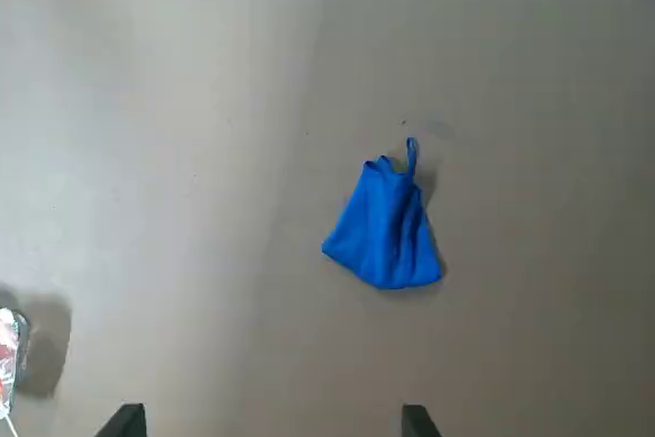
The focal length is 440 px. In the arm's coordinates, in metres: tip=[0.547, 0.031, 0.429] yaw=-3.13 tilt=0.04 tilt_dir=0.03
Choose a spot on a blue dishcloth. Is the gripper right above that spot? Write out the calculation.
Blue dishcloth: at (380, 240)
Spot straight below the gripper: (308, 260)
Gap right in the image ~ 0.093 m
Gap up in the image ~ 0.027 m
Image right, in the arm's axes = (cos(yaw), sin(yaw)) = (cos(-3.13), sin(-3.13)) = (-1.000, -0.012)
Image up, in the arm's axes = (-sin(yaw), cos(yaw)) = (0.012, -1.000)
Move = gap right * image right + gap up * image up = 0.093 * (-1.000, -0.012) + 0.027 * (0.012, -1.000) = (-0.093, -0.028) m
Goal = tip + move = (0.547, 0.031) + (-0.093, -0.028) = (0.454, 0.003) m
Distance to move = sqrt((-0.093)**2 + (-0.028)**2) = 0.097 m
Lined up (within 0.02 m)? 0.097 >= 0.02, so no
